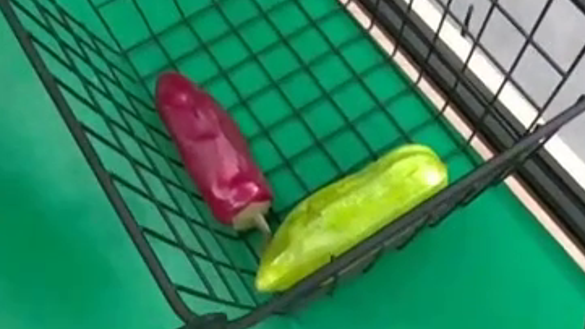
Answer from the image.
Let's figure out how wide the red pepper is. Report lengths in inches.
1.6 inches
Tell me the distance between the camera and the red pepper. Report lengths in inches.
12.5 inches
